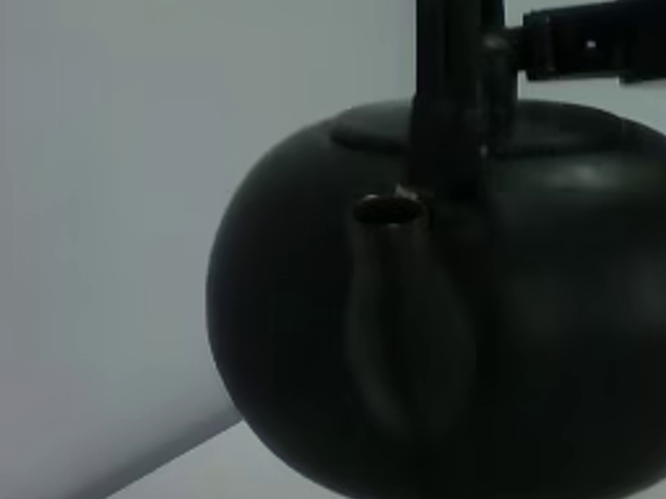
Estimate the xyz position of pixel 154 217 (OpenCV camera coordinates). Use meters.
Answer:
(-0.076, -0.014, 0.671)

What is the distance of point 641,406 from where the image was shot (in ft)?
1.104

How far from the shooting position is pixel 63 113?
0.621m

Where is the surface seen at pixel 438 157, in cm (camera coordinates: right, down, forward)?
(2.2, -1.9, 33.3)

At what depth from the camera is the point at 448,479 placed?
336mm

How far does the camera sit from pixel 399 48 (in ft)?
2.779

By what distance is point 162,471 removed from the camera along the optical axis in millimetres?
645

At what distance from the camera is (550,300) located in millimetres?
329

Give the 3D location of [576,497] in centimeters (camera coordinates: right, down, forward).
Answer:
(5.1, 5.2, 33.9)

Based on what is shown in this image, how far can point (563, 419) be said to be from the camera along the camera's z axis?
0.331 meters

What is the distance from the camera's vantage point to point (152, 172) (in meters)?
0.669

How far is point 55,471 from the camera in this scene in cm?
62.1
